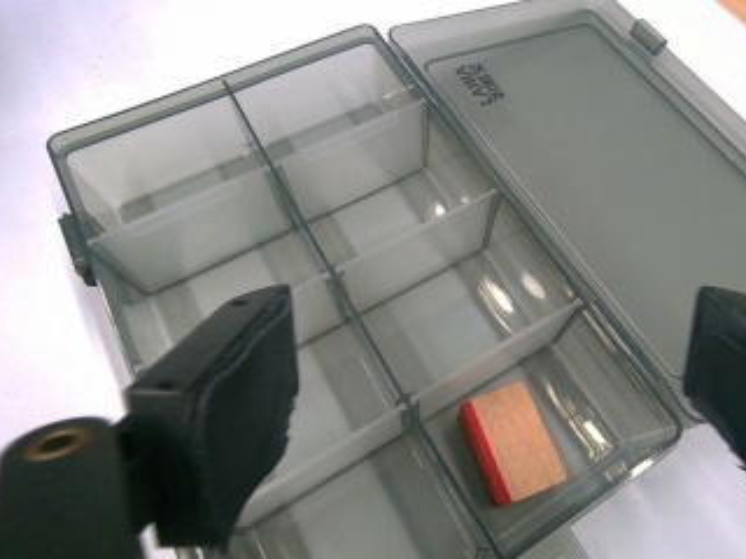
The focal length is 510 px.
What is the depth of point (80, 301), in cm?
19.5
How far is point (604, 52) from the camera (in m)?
0.262
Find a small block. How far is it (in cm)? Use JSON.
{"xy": [514, 441], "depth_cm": 16.5}
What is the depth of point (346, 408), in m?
0.183
